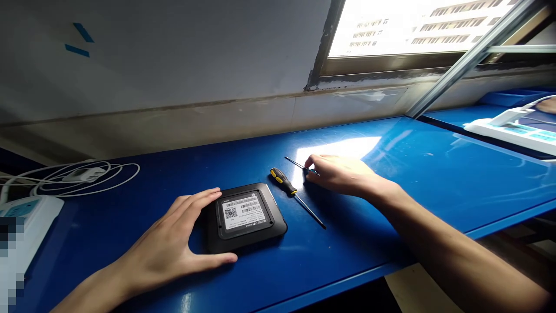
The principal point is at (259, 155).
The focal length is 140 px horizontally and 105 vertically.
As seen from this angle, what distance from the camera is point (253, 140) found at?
407mm

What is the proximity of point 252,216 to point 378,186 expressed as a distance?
0.576ft

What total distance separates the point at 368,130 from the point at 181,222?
0.558 meters

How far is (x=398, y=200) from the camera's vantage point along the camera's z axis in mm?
159

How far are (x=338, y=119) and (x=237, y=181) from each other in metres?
0.449

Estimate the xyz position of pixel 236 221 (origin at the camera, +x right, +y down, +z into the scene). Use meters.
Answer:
(-0.033, 0.126, 0.197)

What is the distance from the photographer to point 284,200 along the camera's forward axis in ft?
0.797

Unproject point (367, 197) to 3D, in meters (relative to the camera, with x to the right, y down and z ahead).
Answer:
(0.136, 0.070, 0.173)

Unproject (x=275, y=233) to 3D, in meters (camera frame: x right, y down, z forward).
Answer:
(0.021, 0.142, 0.187)

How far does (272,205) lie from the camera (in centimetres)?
21.6

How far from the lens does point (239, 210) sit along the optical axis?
8.28 inches

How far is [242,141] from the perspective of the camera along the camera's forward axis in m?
0.403

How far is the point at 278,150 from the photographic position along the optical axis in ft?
1.181

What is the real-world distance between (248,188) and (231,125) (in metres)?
0.235

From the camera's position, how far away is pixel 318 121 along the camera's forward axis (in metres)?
0.470

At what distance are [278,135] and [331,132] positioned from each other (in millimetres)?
167

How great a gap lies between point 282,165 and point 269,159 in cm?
3.7

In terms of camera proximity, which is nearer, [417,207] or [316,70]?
[417,207]

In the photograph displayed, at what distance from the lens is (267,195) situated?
0.231 metres
